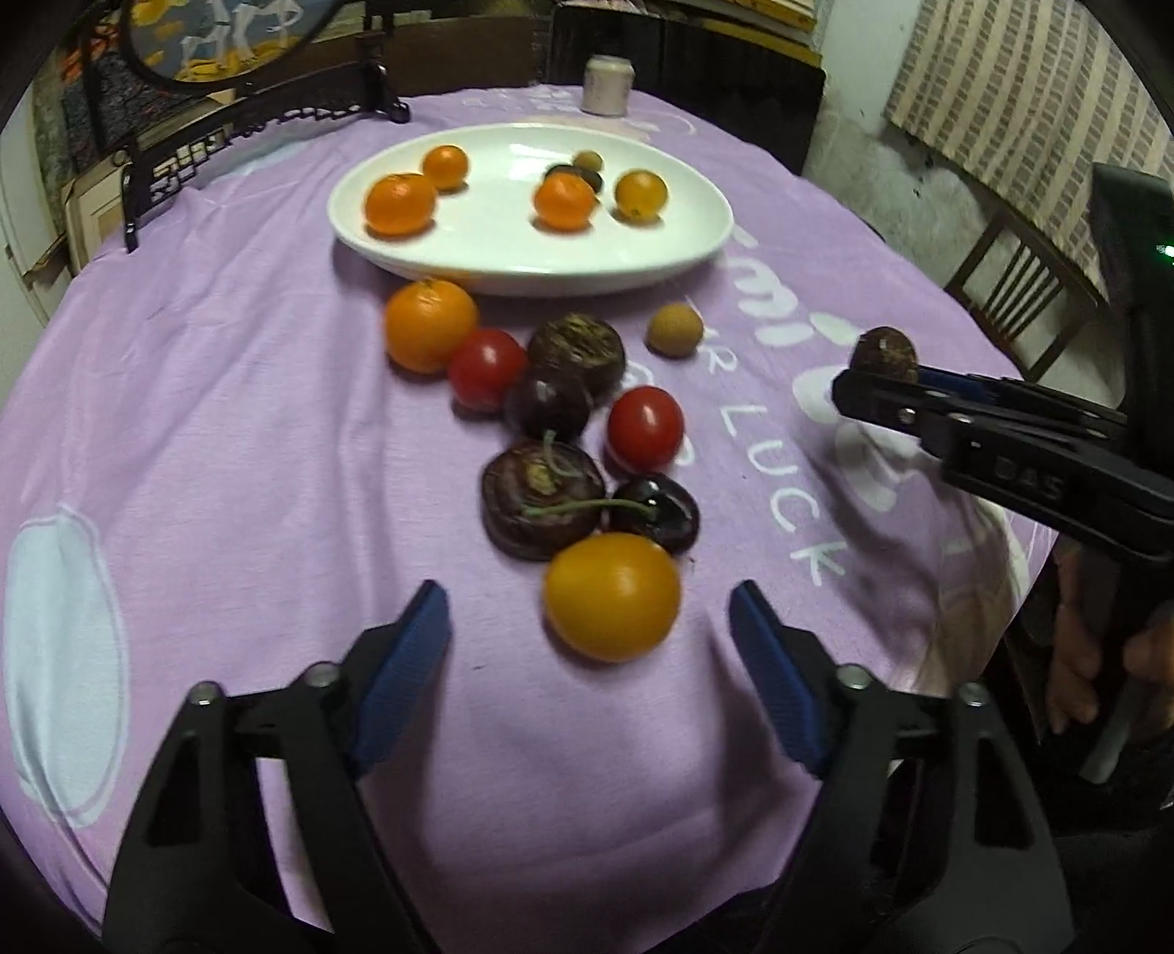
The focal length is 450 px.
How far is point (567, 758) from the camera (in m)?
0.11
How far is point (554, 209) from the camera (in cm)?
23.2
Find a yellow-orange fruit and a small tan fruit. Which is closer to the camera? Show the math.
Yellow-orange fruit: pixel (609, 596), depth: about 10.9 cm
Small tan fruit: pixel (673, 331), depth: about 19.4 cm
Compare the depths: 10.9 < 19.4
Answer: yellow-orange fruit
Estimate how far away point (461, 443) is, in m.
0.16
